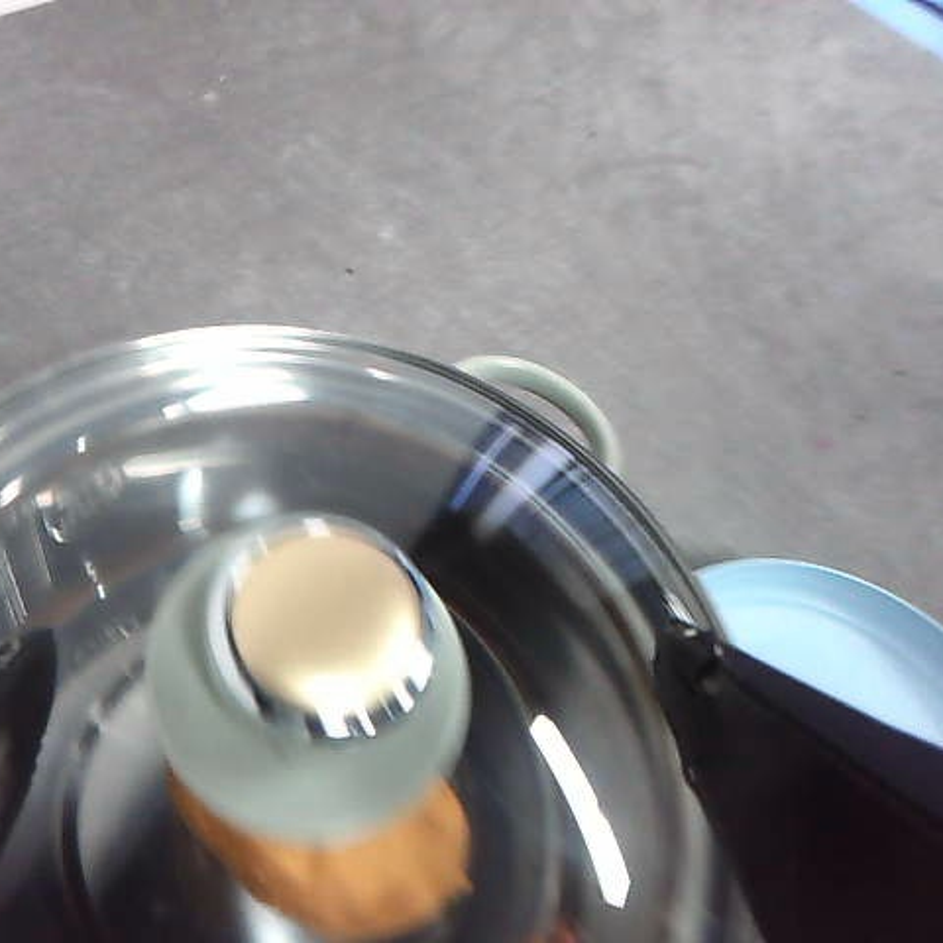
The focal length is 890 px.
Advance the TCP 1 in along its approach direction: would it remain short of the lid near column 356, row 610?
Yes
